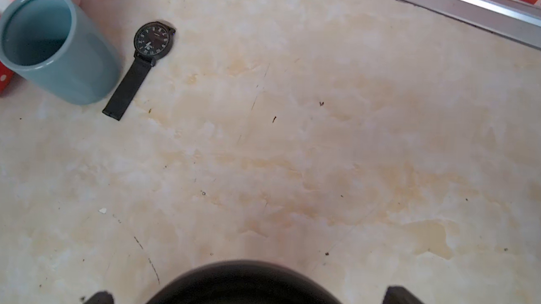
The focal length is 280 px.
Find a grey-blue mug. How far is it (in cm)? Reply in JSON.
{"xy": [37, 20], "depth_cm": 25.8}
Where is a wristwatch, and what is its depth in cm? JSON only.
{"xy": [154, 38], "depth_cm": 30.2}
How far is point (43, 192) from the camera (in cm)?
28.2
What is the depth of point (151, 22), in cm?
30.7
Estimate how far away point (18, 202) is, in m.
0.282
